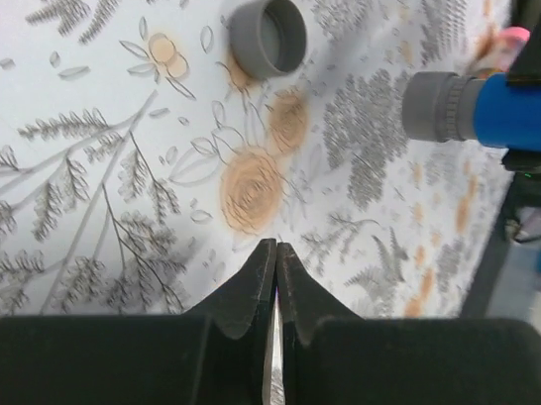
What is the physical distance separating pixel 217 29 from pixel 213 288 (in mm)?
109

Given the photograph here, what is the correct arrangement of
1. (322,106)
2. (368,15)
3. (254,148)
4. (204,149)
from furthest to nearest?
1. (368,15)
2. (322,106)
3. (254,148)
4. (204,149)

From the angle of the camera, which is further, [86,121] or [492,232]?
[492,232]

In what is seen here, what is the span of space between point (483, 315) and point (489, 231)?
0.126 metres

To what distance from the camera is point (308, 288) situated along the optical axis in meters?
0.095

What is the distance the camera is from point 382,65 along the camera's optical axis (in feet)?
0.847

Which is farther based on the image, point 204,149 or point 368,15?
point 368,15

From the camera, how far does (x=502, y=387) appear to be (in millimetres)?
29

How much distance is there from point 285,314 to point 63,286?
82 mm

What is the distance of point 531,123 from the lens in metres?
0.126

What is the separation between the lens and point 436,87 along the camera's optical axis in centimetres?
14.8

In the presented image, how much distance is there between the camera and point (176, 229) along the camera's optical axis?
15.4 cm

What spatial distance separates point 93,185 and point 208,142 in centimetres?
5.0

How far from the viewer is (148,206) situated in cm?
14.3

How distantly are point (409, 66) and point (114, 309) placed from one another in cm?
26.0

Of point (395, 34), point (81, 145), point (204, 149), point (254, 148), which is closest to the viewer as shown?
point (81, 145)

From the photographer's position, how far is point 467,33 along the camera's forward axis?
1.223 ft

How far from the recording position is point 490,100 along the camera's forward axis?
13.4 cm

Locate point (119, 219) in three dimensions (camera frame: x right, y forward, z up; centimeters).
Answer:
(-5.2, 13.6, -0.6)

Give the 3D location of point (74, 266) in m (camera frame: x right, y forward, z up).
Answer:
(-0.063, 0.127, -0.021)

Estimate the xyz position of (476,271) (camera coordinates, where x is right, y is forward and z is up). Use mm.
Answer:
(267, 495, -90)

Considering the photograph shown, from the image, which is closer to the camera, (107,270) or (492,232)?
(107,270)

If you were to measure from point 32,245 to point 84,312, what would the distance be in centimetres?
2.9
